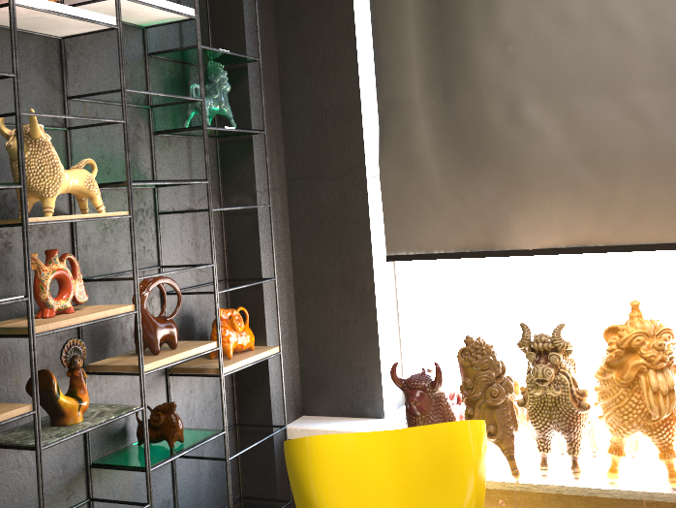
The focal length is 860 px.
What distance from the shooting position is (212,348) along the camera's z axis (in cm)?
349

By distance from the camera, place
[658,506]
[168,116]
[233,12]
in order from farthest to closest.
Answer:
[233,12] > [168,116] > [658,506]

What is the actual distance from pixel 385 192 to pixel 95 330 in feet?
4.88

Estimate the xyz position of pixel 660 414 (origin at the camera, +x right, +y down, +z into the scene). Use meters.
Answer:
(1.09, 0.54, 2.95)

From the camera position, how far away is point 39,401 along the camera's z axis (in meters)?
2.63

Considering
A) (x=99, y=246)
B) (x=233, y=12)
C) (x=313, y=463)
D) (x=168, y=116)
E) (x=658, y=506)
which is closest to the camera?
(x=313, y=463)

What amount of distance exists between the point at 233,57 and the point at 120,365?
1464mm

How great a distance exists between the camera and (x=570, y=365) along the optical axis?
10.4 feet

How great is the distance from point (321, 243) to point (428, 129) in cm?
78

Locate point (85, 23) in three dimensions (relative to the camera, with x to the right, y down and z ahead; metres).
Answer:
(-0.87, -0.80, 2.91)

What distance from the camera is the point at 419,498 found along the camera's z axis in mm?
2726

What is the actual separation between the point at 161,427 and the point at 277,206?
1.27 metres

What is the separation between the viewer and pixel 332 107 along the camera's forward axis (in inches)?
162

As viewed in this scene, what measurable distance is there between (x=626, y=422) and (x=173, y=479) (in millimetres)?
1828

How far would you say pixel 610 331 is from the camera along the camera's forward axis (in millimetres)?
3033

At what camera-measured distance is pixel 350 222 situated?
4.13 m

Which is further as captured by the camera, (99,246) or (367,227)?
(367,227)

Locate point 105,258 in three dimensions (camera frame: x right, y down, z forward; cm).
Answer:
(-89, 1, 331)

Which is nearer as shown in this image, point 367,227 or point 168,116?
point 168,116

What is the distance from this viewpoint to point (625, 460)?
3.37 m

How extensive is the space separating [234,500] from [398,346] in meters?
1.06

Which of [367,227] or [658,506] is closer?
[658,506]

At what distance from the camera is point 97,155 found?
10.8ft
